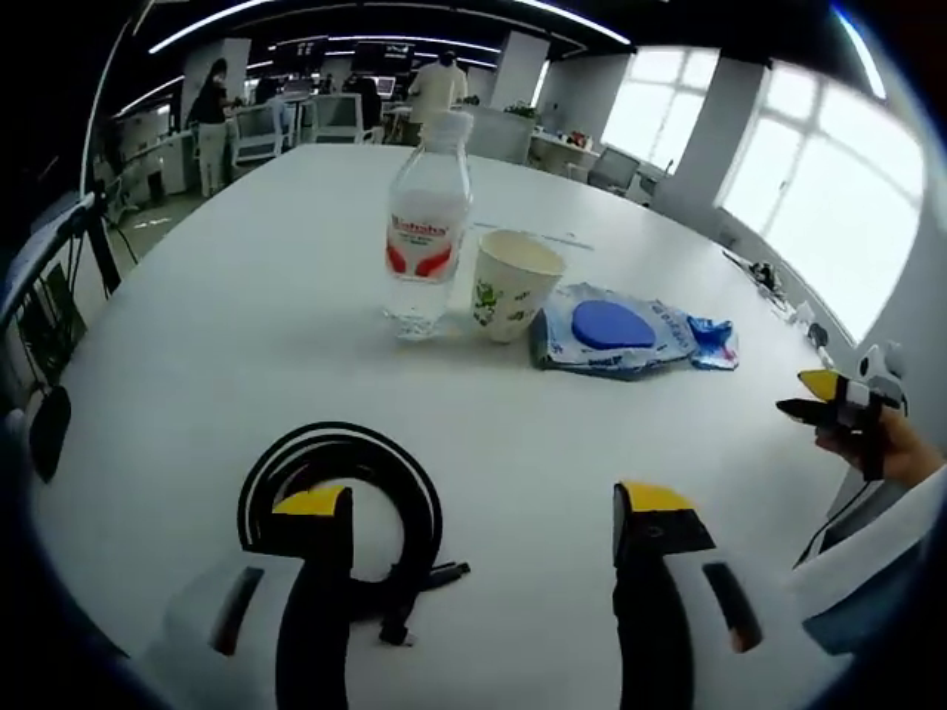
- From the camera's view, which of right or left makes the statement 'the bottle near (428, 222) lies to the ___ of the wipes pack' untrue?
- right
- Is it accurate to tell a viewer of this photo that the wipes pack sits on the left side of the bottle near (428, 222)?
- no
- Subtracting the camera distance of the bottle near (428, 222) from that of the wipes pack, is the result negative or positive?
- positive
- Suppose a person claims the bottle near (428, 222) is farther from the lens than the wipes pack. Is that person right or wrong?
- wrong
